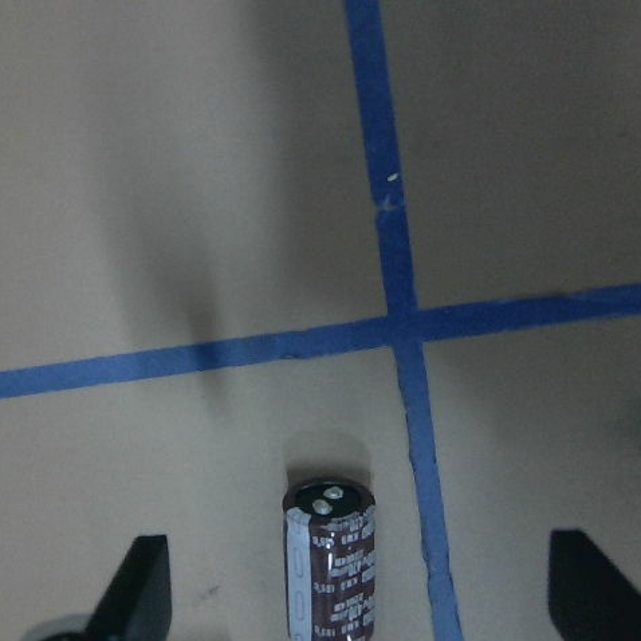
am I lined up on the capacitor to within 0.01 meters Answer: No
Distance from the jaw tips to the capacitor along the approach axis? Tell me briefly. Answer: 0.038 meters ahead.
